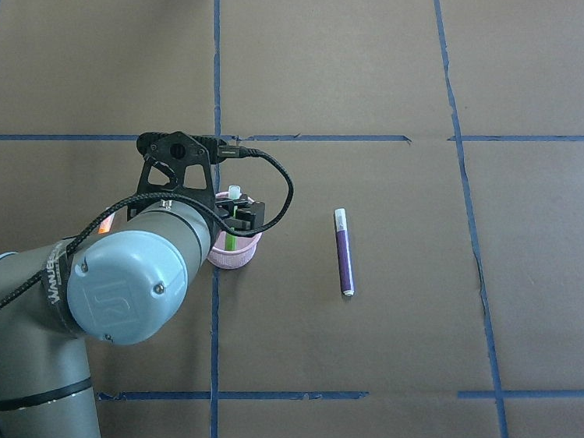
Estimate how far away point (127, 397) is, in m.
0.758
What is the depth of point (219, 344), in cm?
78.2
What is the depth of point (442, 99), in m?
0.930
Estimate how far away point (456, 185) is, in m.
0.868
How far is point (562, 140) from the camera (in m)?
0.899
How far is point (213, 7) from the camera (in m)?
0.989
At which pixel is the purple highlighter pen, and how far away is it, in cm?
(341, 215), 85.2 cm
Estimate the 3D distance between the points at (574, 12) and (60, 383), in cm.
106.4
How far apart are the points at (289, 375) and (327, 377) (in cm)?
5.3
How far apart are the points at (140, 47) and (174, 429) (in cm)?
62.7
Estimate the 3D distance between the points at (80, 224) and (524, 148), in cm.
72.8
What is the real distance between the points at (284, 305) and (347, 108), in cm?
35.3
